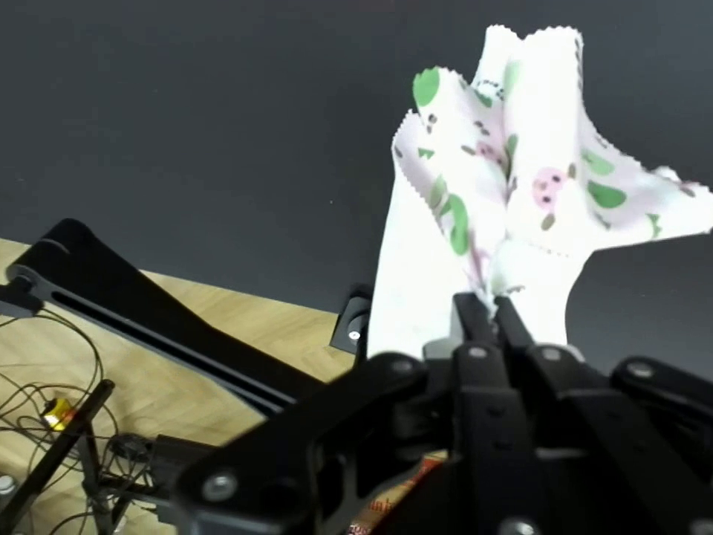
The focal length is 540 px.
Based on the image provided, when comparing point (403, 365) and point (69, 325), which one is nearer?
point (403, 365)

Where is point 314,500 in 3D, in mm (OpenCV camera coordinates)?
(-7, 37, 88)

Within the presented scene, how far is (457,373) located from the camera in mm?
118

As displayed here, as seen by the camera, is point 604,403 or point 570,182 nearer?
point 604,403

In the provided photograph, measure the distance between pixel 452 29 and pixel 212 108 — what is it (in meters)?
0.205

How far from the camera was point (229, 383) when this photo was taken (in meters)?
0.369

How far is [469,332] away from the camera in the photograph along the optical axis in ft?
0.462

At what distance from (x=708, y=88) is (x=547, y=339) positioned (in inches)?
13.63

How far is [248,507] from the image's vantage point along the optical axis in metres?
0.083

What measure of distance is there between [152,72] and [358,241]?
0.222m

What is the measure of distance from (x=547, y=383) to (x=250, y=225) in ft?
1.436

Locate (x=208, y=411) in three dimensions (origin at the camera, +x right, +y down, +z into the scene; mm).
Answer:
(-513, 500, 1923)

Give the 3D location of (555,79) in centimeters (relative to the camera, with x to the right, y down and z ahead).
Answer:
(6.1, -5.7, 16.3)

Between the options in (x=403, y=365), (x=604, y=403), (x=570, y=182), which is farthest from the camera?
(x=570, y=182)

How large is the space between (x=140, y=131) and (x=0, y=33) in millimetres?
123

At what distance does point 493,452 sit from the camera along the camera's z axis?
0.086 meters

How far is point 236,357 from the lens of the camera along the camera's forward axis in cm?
37.2

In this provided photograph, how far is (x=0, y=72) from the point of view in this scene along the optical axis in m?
0.472

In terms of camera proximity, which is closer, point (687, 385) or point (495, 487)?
point (495, 487)

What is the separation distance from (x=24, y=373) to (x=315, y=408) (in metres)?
2.187

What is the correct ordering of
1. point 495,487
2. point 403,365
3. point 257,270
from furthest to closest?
1. point 257,270
2. point 403,365
3. point 495,487

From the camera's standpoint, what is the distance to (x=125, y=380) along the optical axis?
1.891 metres

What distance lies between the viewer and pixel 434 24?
39.4cm
